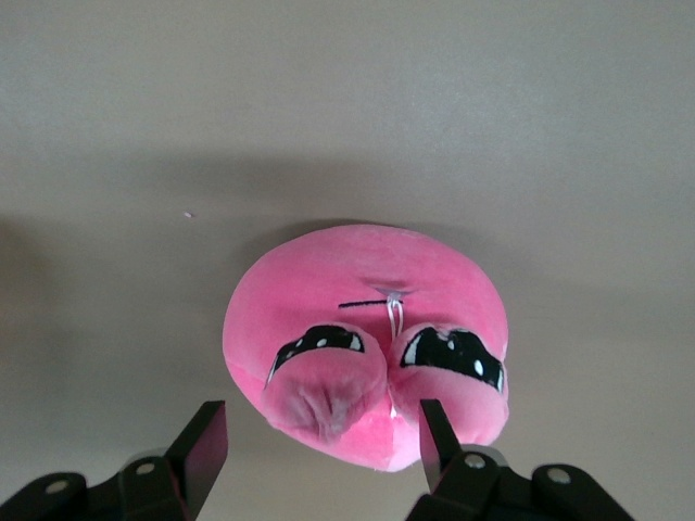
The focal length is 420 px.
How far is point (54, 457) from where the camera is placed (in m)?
0.407

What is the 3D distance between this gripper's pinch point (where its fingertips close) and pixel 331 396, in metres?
0.009

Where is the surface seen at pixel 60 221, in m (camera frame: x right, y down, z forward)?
(-0.238, -0.033, 0.341)

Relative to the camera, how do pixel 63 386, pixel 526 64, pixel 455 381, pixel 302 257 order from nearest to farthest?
pixel 455 381 < pixel 302 257 < pixel 526 64 < pixel 63 386

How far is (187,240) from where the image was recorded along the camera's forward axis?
34.1 cm

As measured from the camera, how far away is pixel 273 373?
0.185 m

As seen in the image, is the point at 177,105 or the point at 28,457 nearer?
the point at 177,105

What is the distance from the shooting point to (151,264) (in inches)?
13.70

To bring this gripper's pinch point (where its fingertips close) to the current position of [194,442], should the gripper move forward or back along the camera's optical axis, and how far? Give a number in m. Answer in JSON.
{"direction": "back", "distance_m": 0.039}

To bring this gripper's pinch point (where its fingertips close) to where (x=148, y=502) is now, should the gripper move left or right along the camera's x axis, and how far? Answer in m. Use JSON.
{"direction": "left", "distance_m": 0.034}

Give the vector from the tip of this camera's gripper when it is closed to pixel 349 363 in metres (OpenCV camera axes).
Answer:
(0.010, -0.017, 0.015)

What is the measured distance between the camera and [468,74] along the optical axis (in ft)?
0.976

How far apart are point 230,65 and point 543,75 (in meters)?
0.224

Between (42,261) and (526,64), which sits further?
(42,261)

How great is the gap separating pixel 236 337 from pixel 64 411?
264 mm

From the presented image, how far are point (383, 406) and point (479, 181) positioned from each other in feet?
0.633

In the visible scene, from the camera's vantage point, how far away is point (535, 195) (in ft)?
1.046

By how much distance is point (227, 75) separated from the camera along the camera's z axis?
30.5 centimetres

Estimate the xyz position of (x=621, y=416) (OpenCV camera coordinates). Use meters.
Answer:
(0.240, 0.136, 0.368)

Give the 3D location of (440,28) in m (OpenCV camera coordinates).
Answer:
(0.063, -0.163, 0.290)

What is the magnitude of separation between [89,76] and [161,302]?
0.596 feet

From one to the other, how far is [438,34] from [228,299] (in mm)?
259

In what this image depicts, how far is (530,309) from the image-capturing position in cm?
34.4

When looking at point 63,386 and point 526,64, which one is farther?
point 63,386

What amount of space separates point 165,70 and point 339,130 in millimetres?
135

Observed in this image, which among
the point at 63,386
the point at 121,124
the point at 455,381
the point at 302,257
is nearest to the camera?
the point at 455,381

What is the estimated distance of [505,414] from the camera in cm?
18.1
